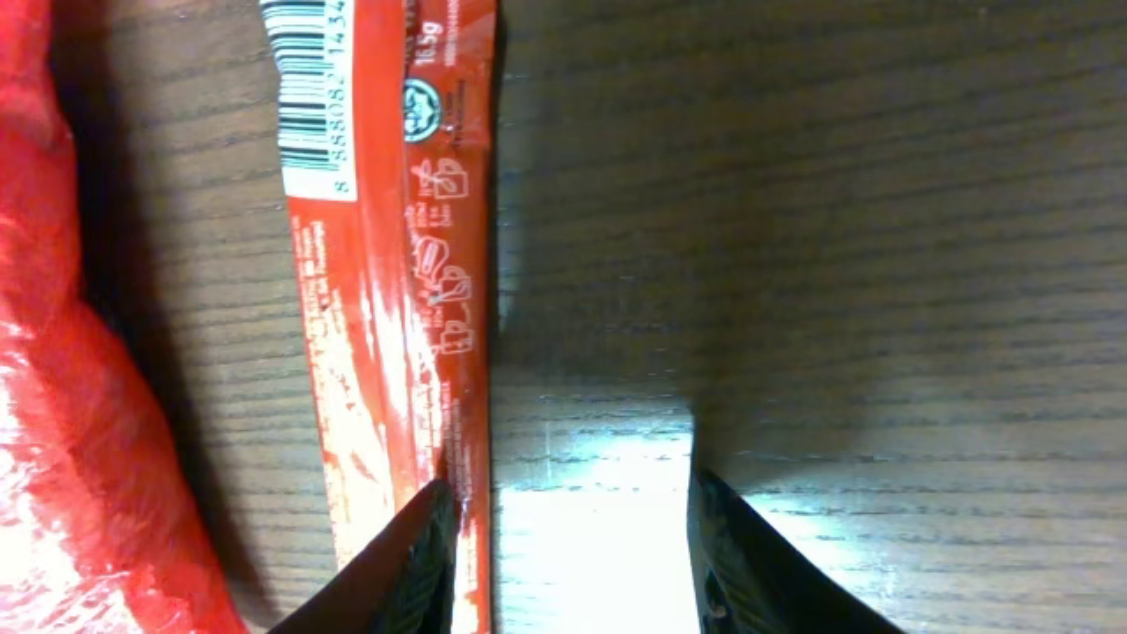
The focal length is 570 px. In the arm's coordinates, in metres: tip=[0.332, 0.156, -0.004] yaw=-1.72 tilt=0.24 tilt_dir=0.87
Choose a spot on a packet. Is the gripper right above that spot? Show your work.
Packet: pixel (384, 60)
Where the gripper would land: (565, 498)
Offset right in the picture ≈ -0.024 m
Offset up in the picture ≈ 0.071 m
Picture right, in the arm's axes = (cos(yaw), sin(yaw)) = (cos(-1.72), sin(-1.72)) = (-0.149, -0.989)
Picture up, in the arm's axes = (-sin(yaw), cos(yaw)) = (0.989, -0.149)
Move = offset right × picture right + offset up × picture up = -0.024 × (-0.149, -0.989) + 0.071 × (0.989, -0.149) = (0.074, 0.013) m
New position = tip + move = (0.332, 0.156) + (0.074, 0.013) = (0.406, 0.169) m
Distance to move = √(0.074² + 0.013²) = 0.075 m
Lined up (within 0.02 m)? 0.075 ≥ 0.02, so no
